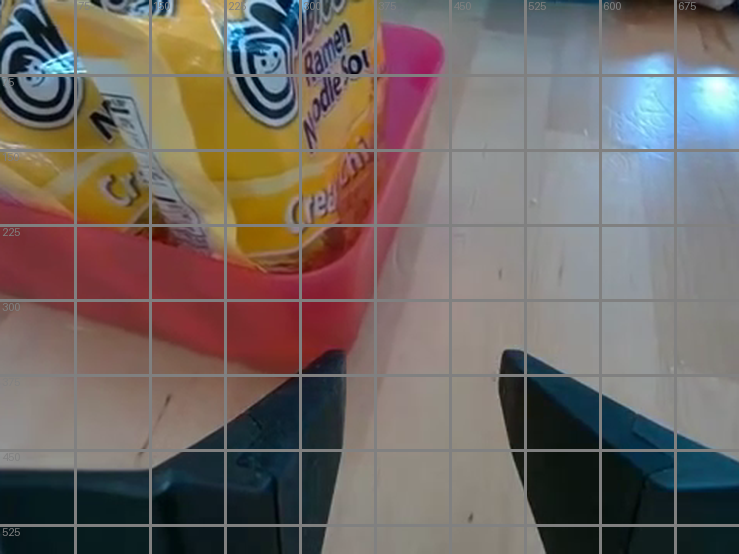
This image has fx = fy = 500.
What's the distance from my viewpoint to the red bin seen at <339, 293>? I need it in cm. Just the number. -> 12.8
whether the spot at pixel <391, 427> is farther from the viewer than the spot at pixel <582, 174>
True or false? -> false
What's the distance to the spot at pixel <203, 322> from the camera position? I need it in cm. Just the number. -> 15.0
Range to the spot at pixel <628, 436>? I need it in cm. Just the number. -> 6.7
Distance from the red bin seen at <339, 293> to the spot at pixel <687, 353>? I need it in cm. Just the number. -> 13.7
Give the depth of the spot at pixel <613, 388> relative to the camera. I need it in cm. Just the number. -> 17.1
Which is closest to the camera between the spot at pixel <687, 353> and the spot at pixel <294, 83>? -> spot at pixel <294, 83>
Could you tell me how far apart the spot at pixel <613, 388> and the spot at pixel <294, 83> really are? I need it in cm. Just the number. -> 14.3
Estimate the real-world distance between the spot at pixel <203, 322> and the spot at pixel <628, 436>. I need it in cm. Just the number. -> 11.9
